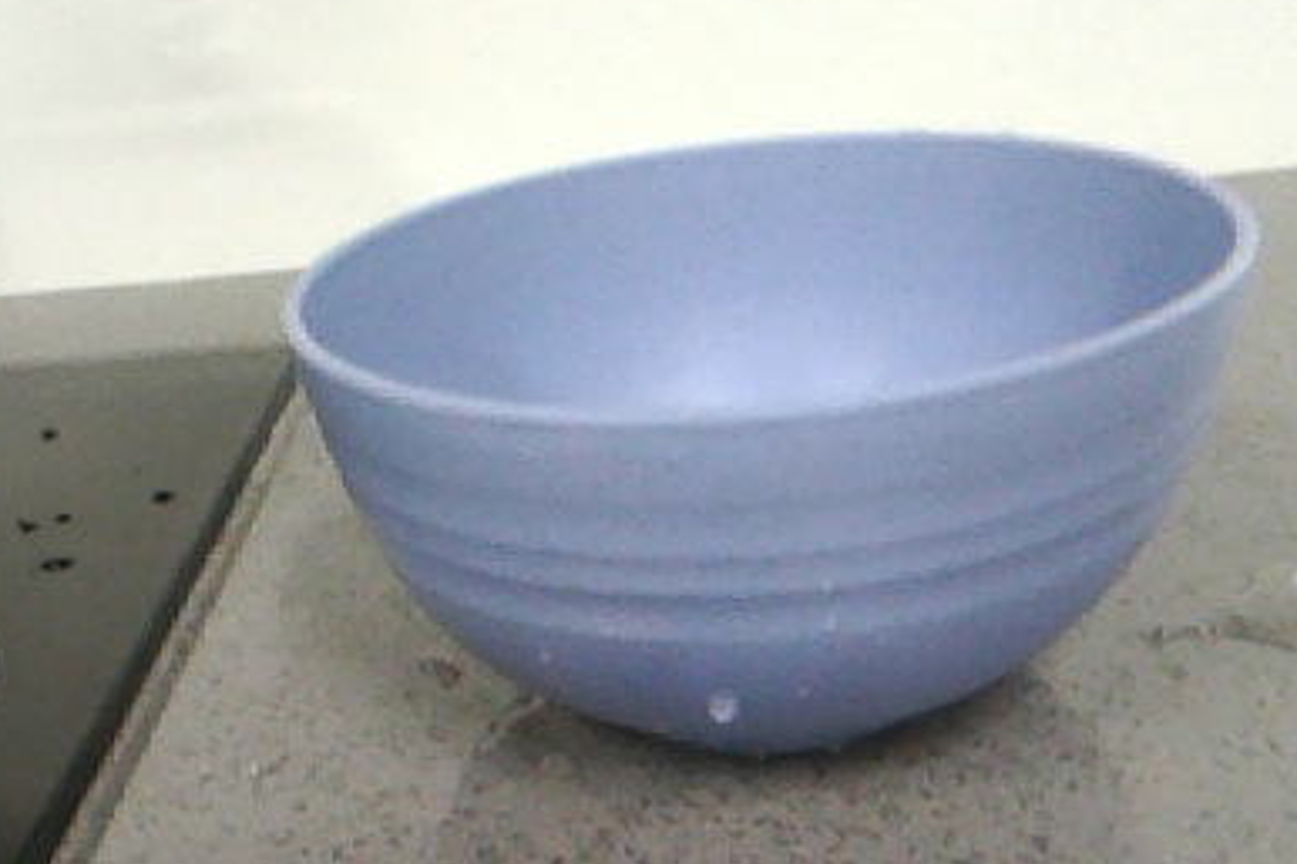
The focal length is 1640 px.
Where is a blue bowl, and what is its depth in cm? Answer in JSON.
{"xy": [750, 442], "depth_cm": 19.8}
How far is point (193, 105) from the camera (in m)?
0.550
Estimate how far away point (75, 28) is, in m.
0.538
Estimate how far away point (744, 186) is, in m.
0.324
